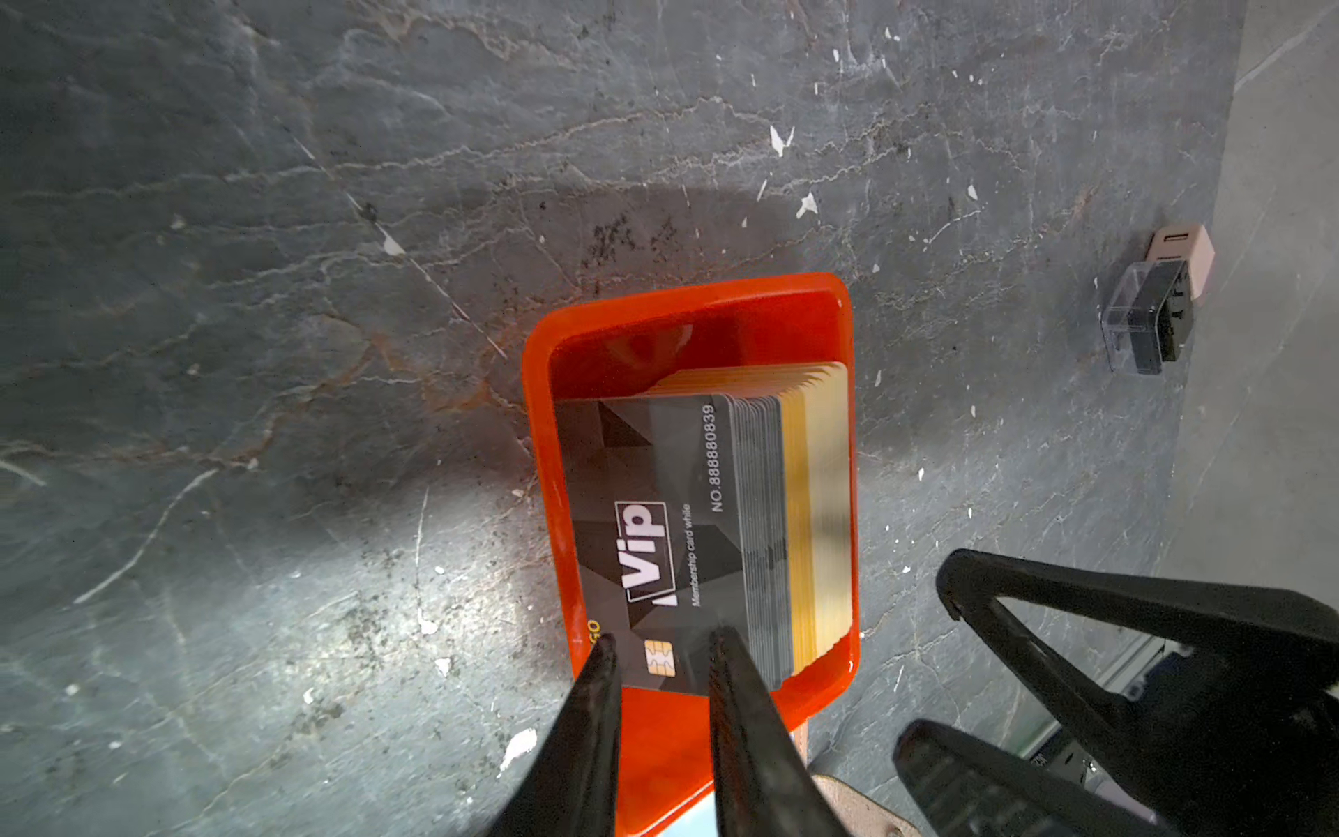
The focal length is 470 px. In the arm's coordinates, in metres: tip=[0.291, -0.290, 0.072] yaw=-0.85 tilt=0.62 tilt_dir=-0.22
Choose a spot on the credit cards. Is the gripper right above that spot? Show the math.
Credit cards: pixel (653, 508)
Spot straight below the gripper: (580, 567)
Gap right in the image ≈ 0.016 m
Gap up in the image ≈ 0.018 m
Image right, in the arm's axes = (cos(yaw), sin(yaw)) = (cos(-0.85), sin(-0.85)) = (0.660, -0.751)
Image up, in the arm's axes = (-sin(yaw), cos(yaw)) = (0.751, 0.660)
Move = gap right × image right + gap up × image up = 0.016 × (0.660, -0.751) + 0.018 × (0.751, 0.660) = (0.024, 0.000) m
Target = tip + move = (0.291, -0.290) + (0.024, 0.000) = (0.315, -0.290) m
Distance to move = √(0.024² + 0.000²) = 0.024 m
Lined up (within 0.02 m)? 0.024 ≥ 0.02, so no
